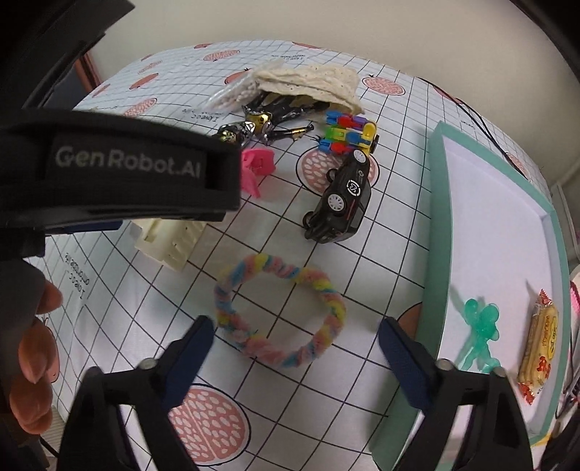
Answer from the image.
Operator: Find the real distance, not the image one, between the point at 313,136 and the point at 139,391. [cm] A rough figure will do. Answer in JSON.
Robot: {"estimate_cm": 22}
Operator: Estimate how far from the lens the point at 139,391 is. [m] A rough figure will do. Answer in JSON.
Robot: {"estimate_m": 0.05}
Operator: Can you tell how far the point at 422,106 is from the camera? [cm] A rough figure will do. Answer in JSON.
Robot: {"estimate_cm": 21}
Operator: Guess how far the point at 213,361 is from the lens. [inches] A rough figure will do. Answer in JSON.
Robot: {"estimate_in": 5}
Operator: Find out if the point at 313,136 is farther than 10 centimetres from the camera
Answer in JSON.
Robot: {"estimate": true}
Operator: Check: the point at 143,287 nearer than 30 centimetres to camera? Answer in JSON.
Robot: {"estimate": true}
